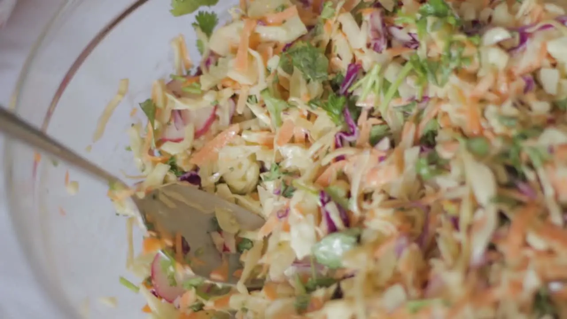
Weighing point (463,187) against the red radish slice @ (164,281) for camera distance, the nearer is point (463,187).
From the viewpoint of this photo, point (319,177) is 337 mm away.
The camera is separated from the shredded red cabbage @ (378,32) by 338 mm.
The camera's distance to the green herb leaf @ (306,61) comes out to 348 mm.
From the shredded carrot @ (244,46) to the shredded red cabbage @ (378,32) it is 68 mm.
